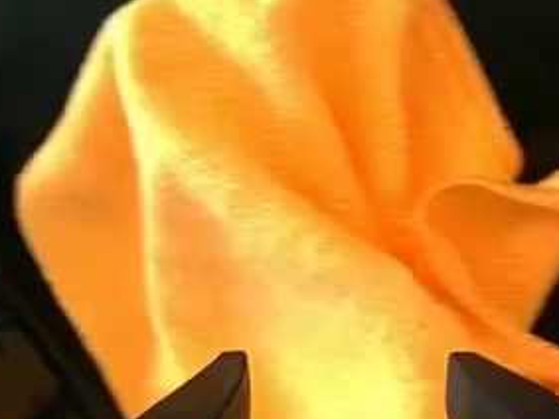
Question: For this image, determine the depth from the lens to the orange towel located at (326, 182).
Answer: 156 millimeters.

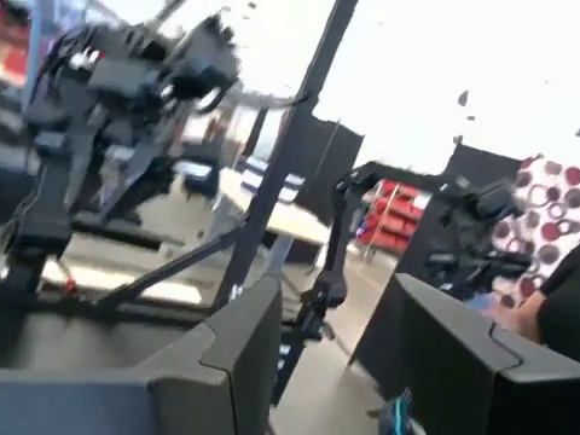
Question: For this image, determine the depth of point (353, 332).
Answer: 3570 millimeters.

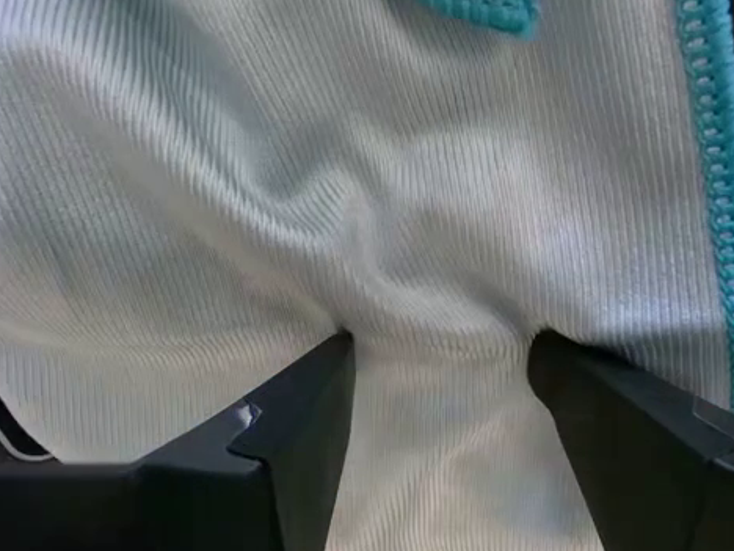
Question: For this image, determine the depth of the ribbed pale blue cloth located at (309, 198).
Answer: 98 millimeters.

